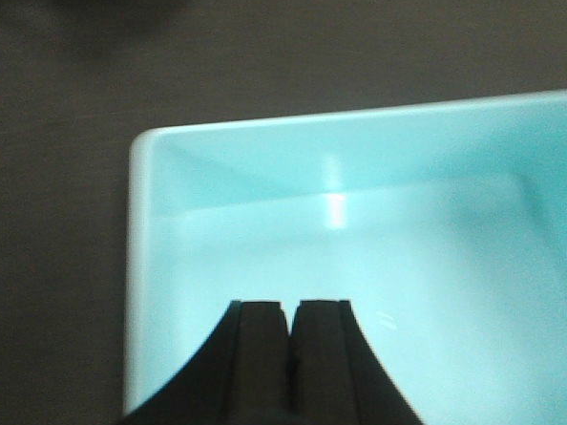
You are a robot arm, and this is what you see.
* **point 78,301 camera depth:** 335 millimeters
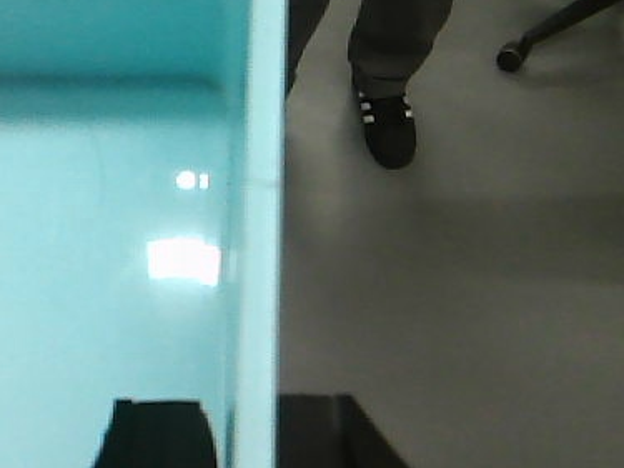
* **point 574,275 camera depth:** 1492 millimeters
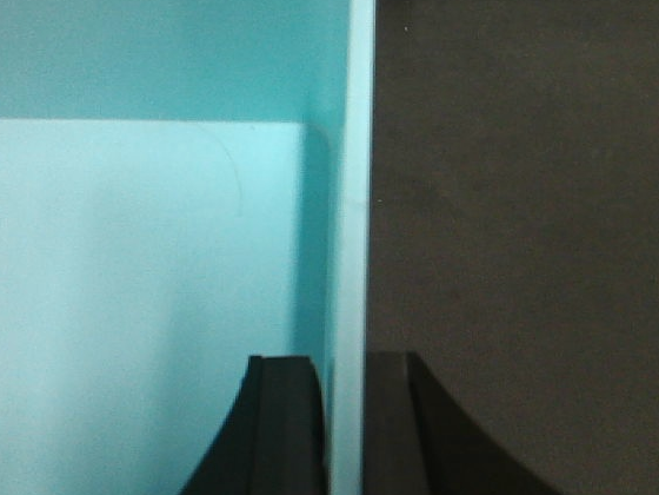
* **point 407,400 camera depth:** 100 millimeters
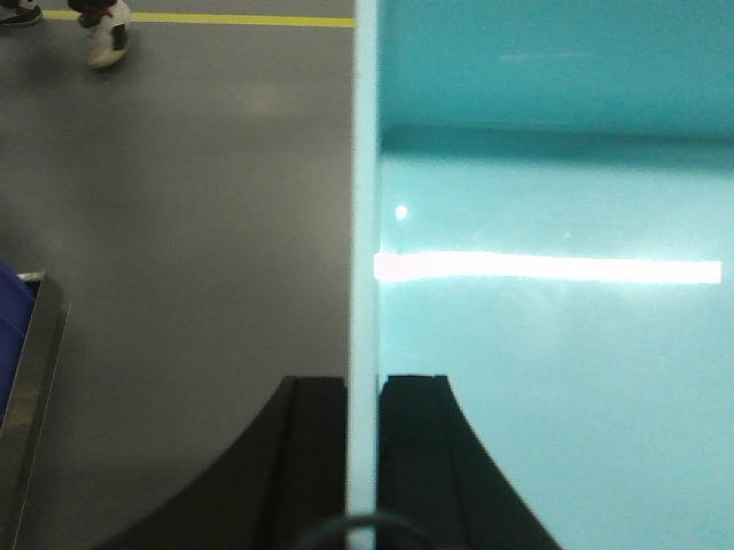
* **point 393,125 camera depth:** 248 millimeters
